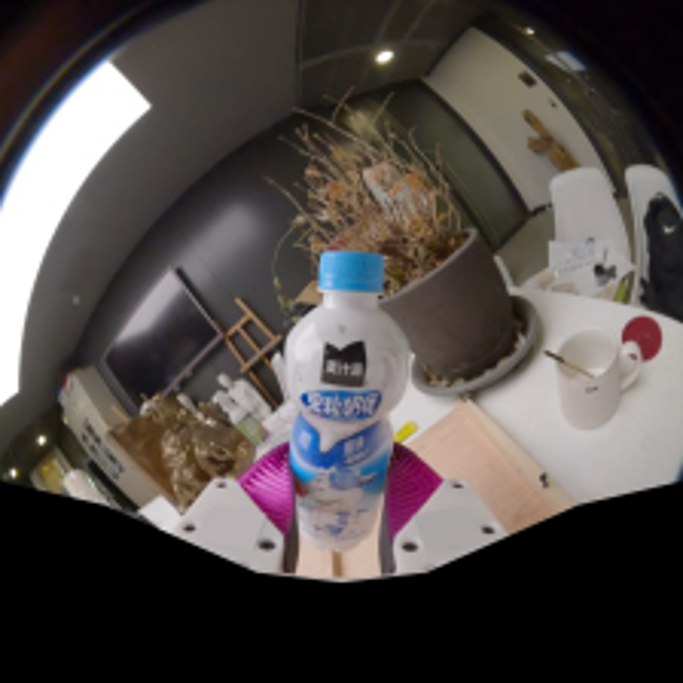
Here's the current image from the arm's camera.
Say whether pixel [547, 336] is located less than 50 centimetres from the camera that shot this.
Yes.
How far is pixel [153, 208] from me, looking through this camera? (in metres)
1.866 metres.
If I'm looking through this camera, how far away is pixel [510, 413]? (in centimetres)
30.1 centimetres.
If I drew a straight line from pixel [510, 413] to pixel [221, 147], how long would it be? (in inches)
113.8 inches.
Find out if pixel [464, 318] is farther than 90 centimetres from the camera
No.
